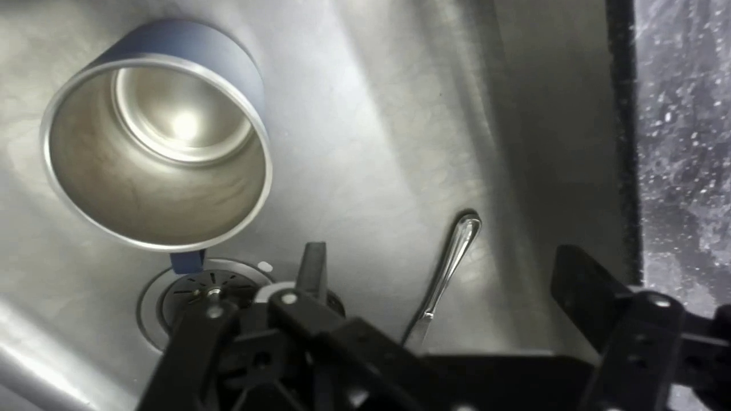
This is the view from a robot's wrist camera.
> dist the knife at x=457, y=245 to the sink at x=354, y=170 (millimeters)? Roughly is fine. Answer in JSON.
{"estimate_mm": 113}
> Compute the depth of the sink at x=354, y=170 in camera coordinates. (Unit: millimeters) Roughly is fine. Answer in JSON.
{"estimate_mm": 297}
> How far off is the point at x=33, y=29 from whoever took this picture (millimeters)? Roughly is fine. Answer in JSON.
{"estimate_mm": 217}
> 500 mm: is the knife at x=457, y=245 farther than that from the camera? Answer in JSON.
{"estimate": false}
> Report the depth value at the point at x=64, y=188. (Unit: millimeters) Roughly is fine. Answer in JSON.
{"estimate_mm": 173}
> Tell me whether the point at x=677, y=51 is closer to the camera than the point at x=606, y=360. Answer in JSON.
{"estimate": false}
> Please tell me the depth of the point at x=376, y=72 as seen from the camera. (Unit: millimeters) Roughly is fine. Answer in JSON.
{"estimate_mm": 264}
